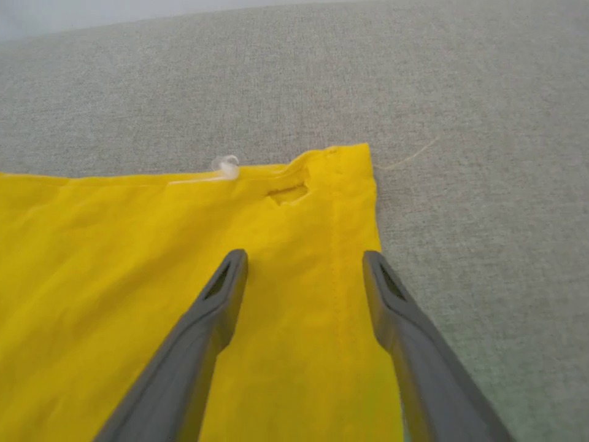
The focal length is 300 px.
### How far does the spot at column 539, row 64 lie from the point of view of this shot?
A. 79.9cm
B. 37.4cm
C. 17.5cm
D. 170.6cm
C. 17.5cm

### What's the z-distance of the shirt at pixel column 98, row 245 from the camera?
A. 11.6cm
B. 25.4cm
A. 11.6cm

### What's the depth to the spot at column 93, row 207?
A. 12.6cm
B. 24.4cm
A. 12.6cm

